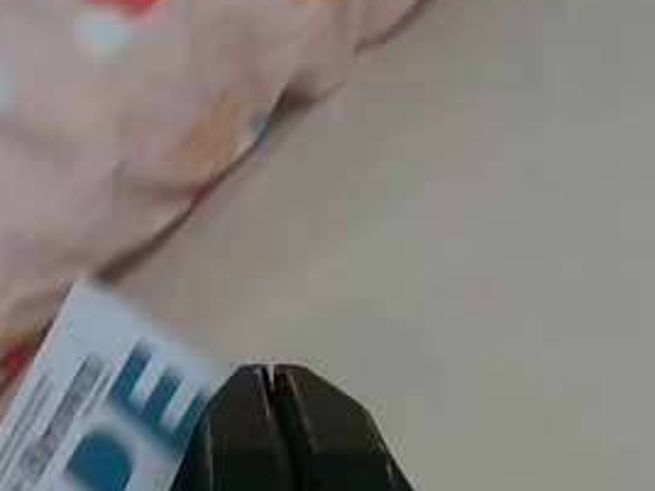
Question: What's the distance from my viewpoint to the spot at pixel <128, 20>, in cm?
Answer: Its depth is about 41.3 cm.

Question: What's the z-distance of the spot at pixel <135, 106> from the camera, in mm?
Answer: The spot at pixel <135, 106> sits about 411 mm away.

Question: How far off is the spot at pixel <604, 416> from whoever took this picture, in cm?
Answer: Somewhere near 39.1 cm.

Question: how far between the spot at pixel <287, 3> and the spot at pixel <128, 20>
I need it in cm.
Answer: Around 7.8 cm.

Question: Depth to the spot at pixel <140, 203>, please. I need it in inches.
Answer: The camera is 16.7 in from the spot at pixel <140, 203>.

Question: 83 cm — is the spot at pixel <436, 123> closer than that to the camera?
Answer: yes

